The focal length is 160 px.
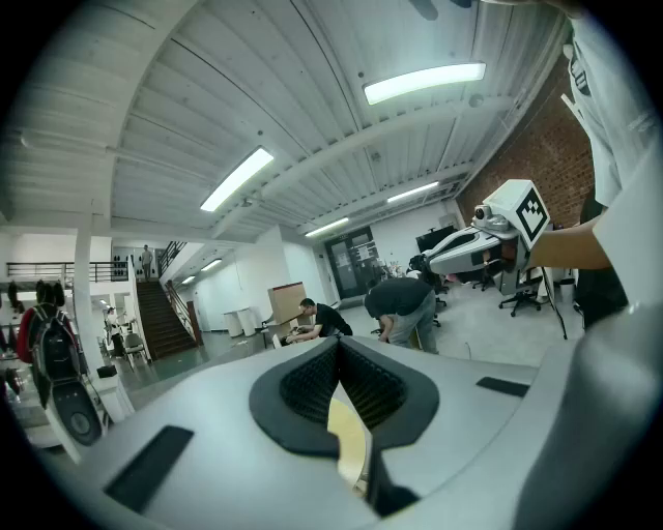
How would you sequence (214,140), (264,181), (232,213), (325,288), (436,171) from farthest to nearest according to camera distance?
(325,288), (436,171), (232,213), (264,181), (214,140)

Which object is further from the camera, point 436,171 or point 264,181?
point 436,171

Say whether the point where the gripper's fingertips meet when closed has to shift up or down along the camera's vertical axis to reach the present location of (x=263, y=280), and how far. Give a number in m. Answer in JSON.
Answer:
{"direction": "down", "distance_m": 0.429}

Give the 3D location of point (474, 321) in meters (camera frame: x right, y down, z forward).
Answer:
(2.148, 0.909, 1.811)

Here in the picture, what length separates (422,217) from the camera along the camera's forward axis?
4801 millimetres

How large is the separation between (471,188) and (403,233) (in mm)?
2604

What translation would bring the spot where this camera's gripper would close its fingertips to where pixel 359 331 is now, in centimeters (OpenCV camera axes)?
(55.9, 145.1, 305.4)

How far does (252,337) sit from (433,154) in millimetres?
5816

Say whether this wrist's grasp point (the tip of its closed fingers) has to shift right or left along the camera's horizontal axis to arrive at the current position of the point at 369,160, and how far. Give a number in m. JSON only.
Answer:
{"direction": "right", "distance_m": 0.610}

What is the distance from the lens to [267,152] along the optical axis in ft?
4.103

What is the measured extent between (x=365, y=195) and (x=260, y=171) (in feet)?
8.529

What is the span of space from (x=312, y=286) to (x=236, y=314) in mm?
2449

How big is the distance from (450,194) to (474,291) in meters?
3.371

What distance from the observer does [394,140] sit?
1.976 m

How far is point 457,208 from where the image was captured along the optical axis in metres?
4.458

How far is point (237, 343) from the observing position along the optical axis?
3.136m

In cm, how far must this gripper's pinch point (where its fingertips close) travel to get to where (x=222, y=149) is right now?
222.4

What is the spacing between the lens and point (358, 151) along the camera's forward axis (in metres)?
2.108

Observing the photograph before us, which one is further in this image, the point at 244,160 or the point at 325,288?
the point at 325,288

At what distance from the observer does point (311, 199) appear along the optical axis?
10.519 feet

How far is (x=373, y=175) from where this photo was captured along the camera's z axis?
2903mm

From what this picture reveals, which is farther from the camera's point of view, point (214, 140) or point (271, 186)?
point (271, 186)

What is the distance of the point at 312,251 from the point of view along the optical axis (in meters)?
5.017

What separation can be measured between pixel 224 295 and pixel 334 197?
4.659m

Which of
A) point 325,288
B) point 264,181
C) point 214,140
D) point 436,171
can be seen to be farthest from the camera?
point 325,288

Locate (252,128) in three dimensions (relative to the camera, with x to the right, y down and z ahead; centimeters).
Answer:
(-85.8, -140.9, 124.4)

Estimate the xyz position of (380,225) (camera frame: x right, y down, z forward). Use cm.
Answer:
(164.6, -128.4, 525.6)
